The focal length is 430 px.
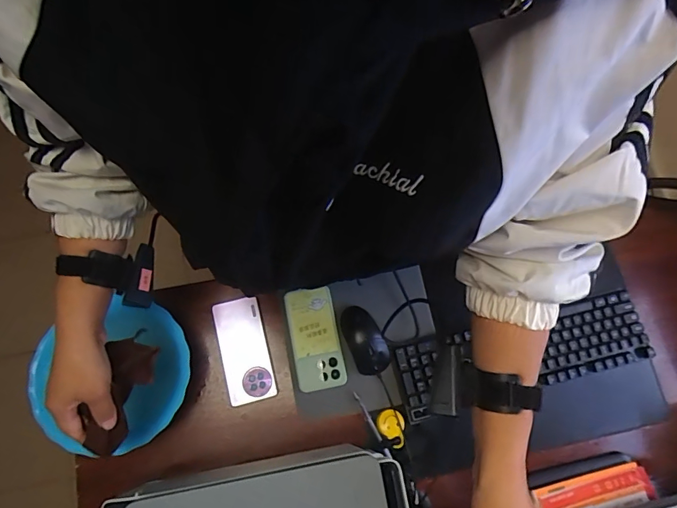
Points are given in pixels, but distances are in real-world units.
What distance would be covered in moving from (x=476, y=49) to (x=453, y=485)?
0.646 m

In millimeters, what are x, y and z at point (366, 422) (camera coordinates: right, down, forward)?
(44, 268, 678)

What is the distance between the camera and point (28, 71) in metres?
0.236

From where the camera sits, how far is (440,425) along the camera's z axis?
0.670 metres

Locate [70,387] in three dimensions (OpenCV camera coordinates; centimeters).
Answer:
(-27.3, 13.6, 42.4)

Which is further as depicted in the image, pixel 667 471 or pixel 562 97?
pixel 667 471

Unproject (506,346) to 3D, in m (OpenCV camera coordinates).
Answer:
(0.154, 0.085, 0.398)

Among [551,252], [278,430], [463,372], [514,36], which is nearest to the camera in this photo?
[514,36]

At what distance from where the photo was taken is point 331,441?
2.187 ft

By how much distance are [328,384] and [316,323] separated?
0.098 meters

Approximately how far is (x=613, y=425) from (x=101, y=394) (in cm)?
78.5

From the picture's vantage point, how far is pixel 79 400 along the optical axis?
0.433 meters

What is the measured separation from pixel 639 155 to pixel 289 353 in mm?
544

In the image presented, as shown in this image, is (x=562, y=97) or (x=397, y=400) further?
(x=397, y=400)

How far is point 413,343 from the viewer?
701mm

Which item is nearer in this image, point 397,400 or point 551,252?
point 551,252

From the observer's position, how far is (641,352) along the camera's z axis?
73.6 cm

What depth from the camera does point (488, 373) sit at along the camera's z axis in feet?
1.352

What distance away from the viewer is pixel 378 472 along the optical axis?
49.6 cm

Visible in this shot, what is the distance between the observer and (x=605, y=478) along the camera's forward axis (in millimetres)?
686

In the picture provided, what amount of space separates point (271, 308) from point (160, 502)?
319 mm

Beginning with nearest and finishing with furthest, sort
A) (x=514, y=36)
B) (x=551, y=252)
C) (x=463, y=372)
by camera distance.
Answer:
(x=514, y=36) < (x=551, y=252) < (x=463, y=372)

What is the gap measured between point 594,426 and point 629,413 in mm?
65
